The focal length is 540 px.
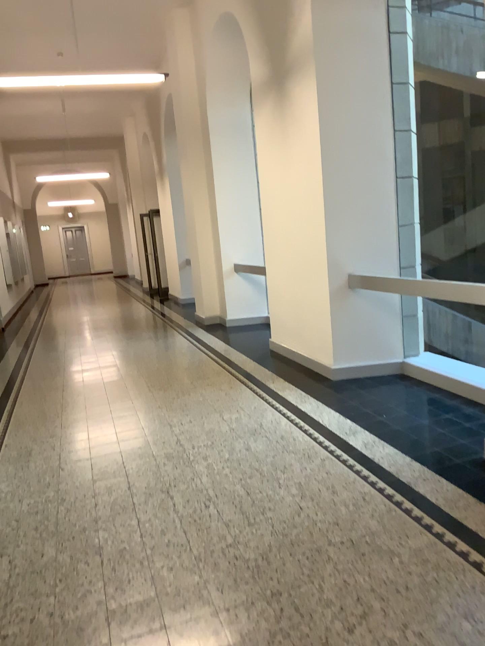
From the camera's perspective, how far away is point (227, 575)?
2.27 metres

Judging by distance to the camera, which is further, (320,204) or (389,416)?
(320,204)

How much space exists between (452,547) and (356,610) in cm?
61

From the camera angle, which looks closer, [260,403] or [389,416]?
[389,416]

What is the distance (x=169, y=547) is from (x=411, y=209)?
3.53 meters

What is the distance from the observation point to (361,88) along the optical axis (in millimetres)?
4520

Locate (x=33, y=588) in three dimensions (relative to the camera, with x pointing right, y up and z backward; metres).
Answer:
(-0.90, -1.15, -2.31)

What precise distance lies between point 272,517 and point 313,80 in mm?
3563

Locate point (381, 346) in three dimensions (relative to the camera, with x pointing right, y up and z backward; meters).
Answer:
(1.25, -0.22, -4.89)

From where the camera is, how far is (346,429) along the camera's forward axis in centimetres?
375

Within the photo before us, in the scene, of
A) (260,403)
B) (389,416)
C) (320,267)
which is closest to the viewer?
(389,416)

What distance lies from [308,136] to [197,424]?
8.86ft

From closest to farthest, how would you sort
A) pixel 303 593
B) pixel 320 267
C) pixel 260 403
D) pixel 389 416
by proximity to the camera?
pixel 303 593, pixel 389 416, pixel 260 403, pixel 320 267

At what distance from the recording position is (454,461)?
3.09m

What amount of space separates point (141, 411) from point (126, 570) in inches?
86.8

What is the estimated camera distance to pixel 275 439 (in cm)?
369

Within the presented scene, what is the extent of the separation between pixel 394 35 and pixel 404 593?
418cm

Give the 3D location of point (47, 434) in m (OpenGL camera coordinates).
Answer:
(-1.54, -0.89, -4.23)

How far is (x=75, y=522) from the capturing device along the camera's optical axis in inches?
112

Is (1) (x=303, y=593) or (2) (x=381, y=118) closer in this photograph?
(1) (x=303, y=593)

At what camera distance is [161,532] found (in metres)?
2.65

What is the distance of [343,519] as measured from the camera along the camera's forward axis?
2615mm

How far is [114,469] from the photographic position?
3443 millimetres
